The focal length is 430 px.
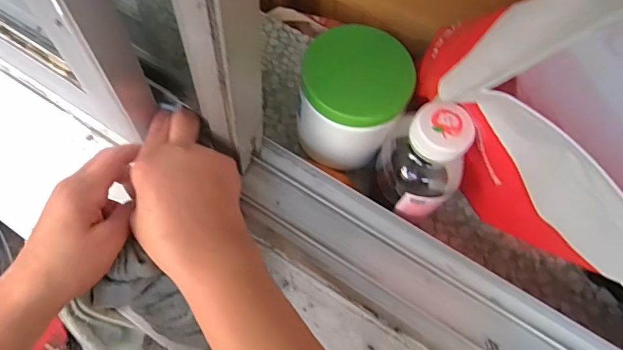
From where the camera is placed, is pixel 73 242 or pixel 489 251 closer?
pixel 73 242

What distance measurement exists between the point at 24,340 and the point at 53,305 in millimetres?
23

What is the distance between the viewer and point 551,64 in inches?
10.44

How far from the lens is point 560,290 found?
15.36 inches

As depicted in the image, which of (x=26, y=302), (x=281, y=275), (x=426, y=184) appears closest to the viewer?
(x=26, y=302)

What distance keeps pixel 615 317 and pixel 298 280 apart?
10.31 inches

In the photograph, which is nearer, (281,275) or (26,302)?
(26,302)

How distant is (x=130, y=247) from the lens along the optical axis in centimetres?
30.2

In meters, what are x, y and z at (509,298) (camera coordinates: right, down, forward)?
(0.148, 0.093, 0.342)

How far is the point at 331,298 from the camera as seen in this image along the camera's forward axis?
14.34 inches

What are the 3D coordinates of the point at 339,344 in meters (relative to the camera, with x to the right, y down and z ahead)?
(0.021, 0.134, 0.353)

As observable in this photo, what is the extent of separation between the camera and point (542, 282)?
0.391m

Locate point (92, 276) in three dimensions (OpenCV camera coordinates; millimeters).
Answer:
(-143, 66, 278)

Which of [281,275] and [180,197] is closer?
[180,197]

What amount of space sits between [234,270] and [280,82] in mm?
236

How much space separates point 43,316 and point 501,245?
363mm

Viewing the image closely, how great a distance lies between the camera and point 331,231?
0.363 meters

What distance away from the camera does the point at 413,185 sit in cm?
33.2

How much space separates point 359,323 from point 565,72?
0.234 metres

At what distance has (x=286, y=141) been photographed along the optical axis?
1.385ft

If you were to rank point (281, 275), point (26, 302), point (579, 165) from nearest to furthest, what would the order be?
1. point (579, 165)
2. point (26, 302)
3. point (281, 275)

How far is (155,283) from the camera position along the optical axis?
322 mm

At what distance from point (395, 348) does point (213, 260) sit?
0.175 m
